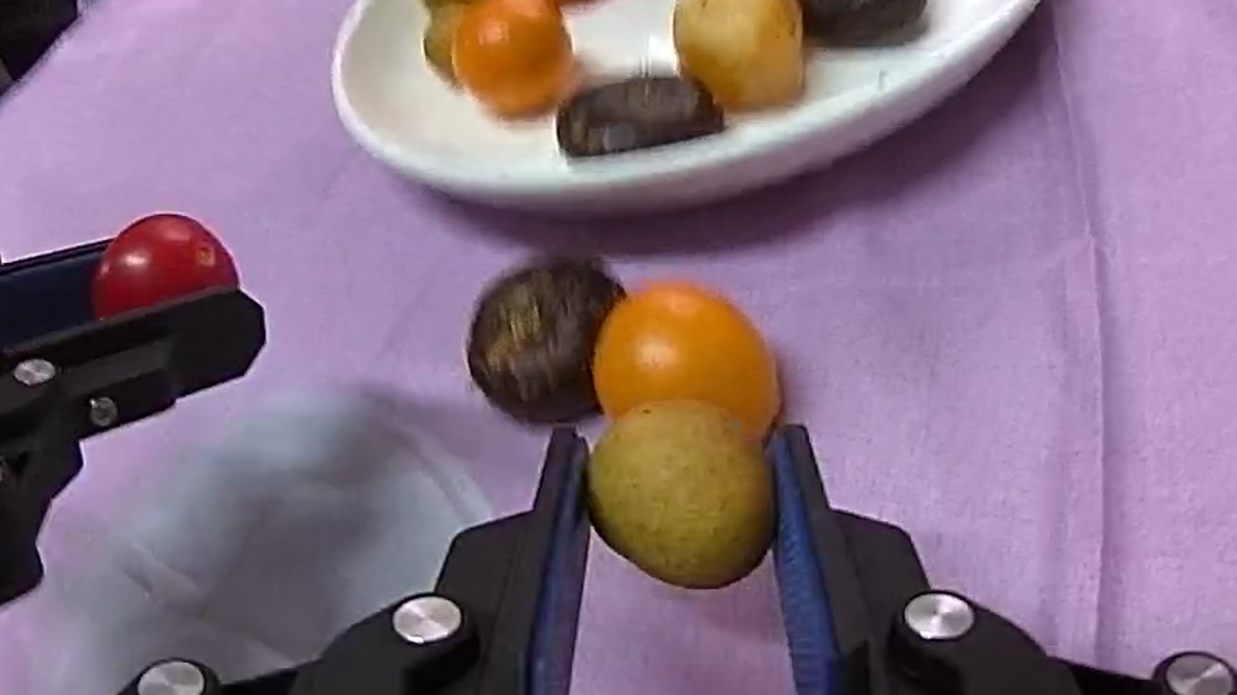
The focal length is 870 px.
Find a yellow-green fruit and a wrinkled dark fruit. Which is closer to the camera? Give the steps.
Yellow-green fruit: pixel (677, 475), depth ≈ 10.6 cm
Wrinkled dark fruit: pixel (535, 328), depth ≈ 19.3 cm
Comparison: 10.6 < 19.3
Closer to the camera: yellow-green fruit
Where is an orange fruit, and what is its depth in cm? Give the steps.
Pixel: (677, 341)
Edges: (597, 343), (775, 368)
Size in the image = √((775 - 597)² + (368 - 343)²) = 180 px
Physical size ≈ 3.6 cm
Distance = focal length · physical size / size in the image = 870 · 3.6 / 180 = 17.4 cm
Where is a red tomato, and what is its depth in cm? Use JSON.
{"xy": [158, 259], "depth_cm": 14.0}
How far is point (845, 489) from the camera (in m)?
0.167
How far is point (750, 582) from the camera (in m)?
0.158
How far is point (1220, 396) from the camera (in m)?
0.150
